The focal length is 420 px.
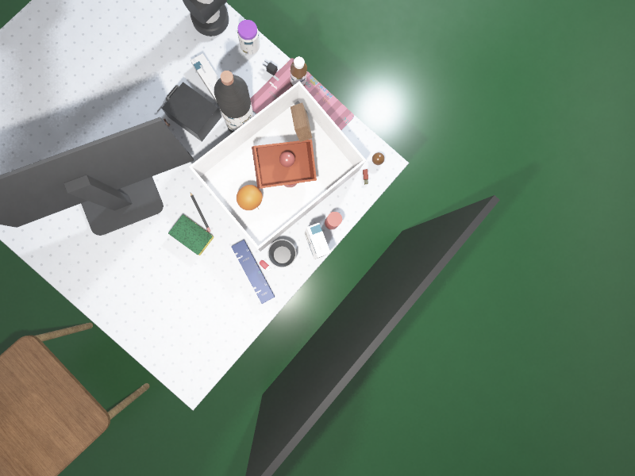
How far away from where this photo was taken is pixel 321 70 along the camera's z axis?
211.0 centimetres

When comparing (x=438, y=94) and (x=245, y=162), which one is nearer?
(x=245, y=162)

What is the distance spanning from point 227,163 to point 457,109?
137.1 centimetres

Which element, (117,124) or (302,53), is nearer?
(117,124)

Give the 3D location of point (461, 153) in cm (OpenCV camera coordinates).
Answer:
(72.7, -42.7, 212.4)

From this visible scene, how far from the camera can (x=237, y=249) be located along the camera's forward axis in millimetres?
1249

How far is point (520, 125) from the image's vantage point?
216.0 centimetres

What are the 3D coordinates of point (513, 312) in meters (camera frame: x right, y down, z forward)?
(0.963, 0.365, 2.071)

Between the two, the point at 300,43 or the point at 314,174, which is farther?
the point at 300,43

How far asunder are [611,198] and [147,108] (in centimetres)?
221.9

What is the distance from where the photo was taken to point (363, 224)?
2.056 metres

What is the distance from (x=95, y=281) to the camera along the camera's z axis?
124.5 cm

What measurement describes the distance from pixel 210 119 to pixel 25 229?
0.638m

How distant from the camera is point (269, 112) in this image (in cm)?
124.0

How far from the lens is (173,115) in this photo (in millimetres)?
1232

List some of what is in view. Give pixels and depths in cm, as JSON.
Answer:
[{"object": "bottle", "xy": [298, 71], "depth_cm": 123.9}, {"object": "block", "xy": [301, 122], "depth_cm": 117.2}, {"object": "box", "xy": [317, 241], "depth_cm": 112.6}]

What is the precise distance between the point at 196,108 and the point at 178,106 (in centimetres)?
5.3

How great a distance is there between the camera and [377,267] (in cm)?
187.4
